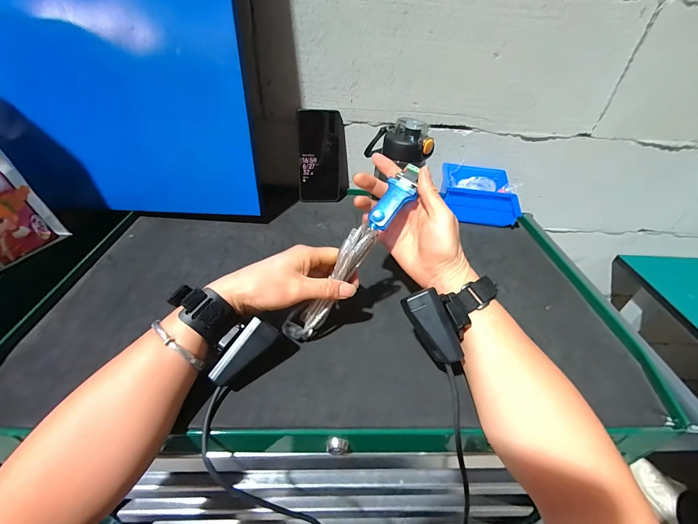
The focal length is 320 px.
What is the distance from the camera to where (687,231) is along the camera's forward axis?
0.740 m

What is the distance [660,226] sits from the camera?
2.387 feet

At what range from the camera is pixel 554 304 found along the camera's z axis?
0.425m

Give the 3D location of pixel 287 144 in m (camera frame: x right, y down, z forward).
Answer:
(-0.117, -0.223, 0.598)

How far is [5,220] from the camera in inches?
15.17

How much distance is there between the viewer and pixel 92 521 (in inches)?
9.08

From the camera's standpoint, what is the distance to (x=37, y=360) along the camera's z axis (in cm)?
32.5

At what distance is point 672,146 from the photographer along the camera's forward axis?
1.999 feet

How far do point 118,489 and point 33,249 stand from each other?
366 millimetres

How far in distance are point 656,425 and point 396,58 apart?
0.573m

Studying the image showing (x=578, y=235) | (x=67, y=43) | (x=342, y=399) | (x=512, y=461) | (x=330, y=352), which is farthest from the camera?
(x=578, y=235)

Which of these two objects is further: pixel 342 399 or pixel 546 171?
pixel 546 171

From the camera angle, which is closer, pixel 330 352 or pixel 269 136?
pixel 330 352

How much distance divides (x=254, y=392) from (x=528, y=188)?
2.139 feet

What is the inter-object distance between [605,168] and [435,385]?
2.009 ft

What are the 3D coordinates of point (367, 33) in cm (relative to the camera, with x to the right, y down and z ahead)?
(2.9, -35.0, 48.5)

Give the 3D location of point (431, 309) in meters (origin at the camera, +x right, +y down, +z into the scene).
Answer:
(0.075, 0.044, 0.290)

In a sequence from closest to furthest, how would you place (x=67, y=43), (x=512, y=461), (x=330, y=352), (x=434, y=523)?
(x=512, y=461)
(x=330, y=352)
(x=434, y=523)
(x=67, y=43)

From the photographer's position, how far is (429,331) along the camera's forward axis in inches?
11.39

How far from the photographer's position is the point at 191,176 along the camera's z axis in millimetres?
743

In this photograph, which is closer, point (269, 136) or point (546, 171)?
point (269, 136)

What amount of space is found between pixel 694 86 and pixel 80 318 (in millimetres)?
984

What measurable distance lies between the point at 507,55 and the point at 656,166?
408 mm
